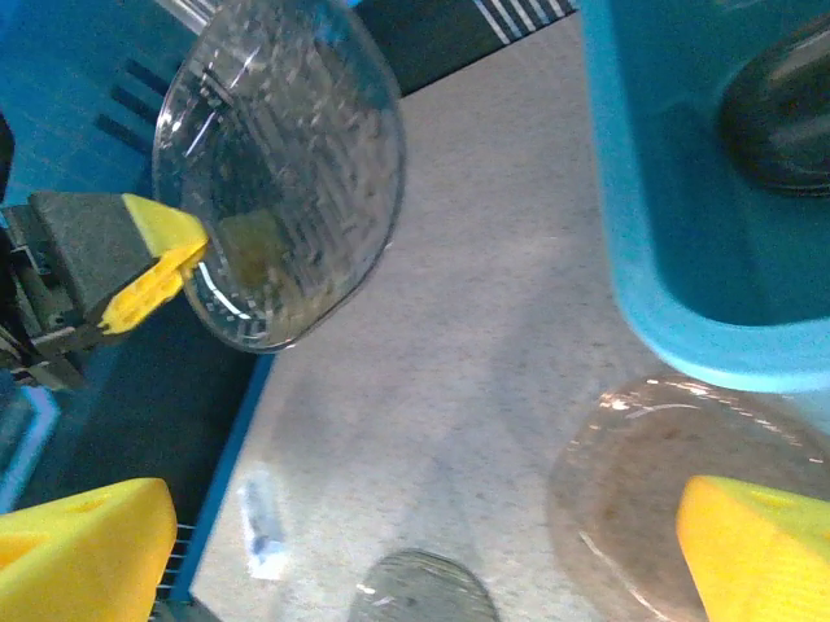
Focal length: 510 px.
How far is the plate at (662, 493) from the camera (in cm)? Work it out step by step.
True size ≈ 15.1 cm
Opposite edges: (577, 583), (762, 403)
Size in the image = √((762 - 577)² + (583 - 403)²) = 258 px
Depth = focal length · true size / size in the image = 510 · 15.1 / 258 = 29.8 cm
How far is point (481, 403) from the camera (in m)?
0.415
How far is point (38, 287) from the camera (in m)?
0.207
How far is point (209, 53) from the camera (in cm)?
22.7
